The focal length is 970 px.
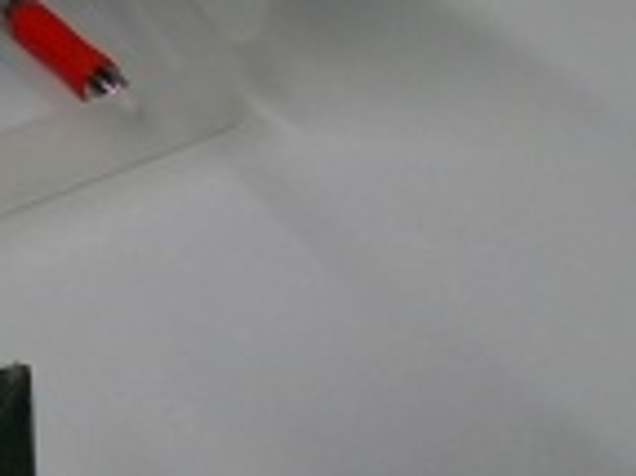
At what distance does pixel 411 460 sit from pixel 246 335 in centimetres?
4.0

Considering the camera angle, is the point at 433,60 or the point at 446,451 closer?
the point at 446,451

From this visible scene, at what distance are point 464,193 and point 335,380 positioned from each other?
5.2 cm

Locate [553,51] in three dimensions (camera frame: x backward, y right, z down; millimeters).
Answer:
(-227, 52, -41)

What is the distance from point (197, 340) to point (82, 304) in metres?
0.026

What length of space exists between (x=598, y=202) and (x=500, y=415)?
0.179 ft

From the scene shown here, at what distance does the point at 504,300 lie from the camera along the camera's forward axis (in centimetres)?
17.6

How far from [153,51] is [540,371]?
0.427ft

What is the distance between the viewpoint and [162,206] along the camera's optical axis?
0.663ft

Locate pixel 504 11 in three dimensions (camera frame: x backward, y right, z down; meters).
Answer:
(-0.240, 0.044, -0.053)

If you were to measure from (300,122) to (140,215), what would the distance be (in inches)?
1.66

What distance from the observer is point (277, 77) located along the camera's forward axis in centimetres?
23.0

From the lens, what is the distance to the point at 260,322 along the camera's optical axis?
177 millimetres

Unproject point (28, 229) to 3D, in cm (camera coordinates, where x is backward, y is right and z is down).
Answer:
(-20.2, -6.1, -0.2)

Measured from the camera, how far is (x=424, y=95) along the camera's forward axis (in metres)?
0.220

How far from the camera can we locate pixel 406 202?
0.196 m

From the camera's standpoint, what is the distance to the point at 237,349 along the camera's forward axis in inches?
6.80

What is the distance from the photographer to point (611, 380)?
0.528ft

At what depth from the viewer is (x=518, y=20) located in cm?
23.8

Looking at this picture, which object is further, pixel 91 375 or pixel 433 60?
pixel 433 60
